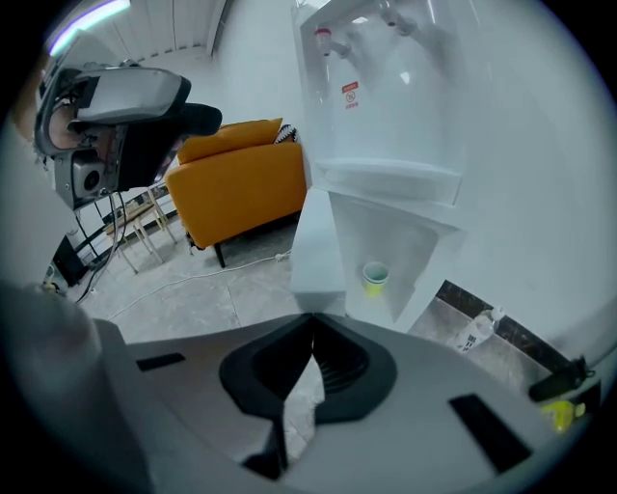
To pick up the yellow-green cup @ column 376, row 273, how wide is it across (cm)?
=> 6.9
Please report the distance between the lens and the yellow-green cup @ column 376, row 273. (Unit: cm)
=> 39.5
